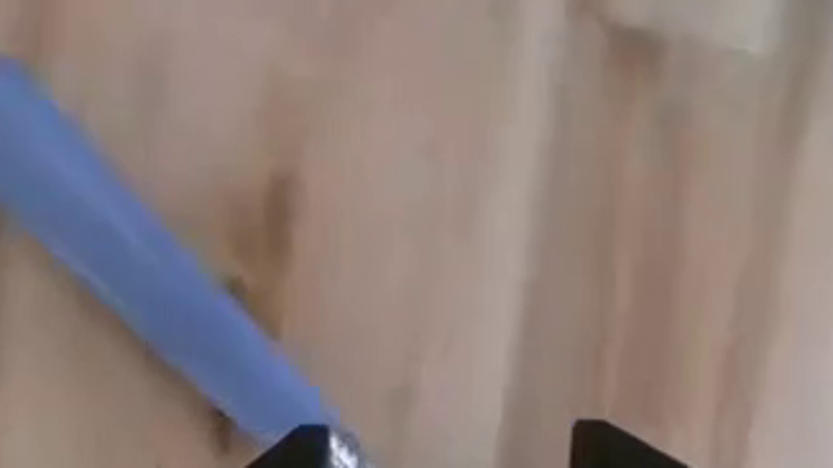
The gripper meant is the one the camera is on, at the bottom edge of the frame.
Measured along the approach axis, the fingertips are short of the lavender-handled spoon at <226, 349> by 3.6 centimeters.
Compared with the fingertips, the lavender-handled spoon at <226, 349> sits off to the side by 3.6 centimeters left.
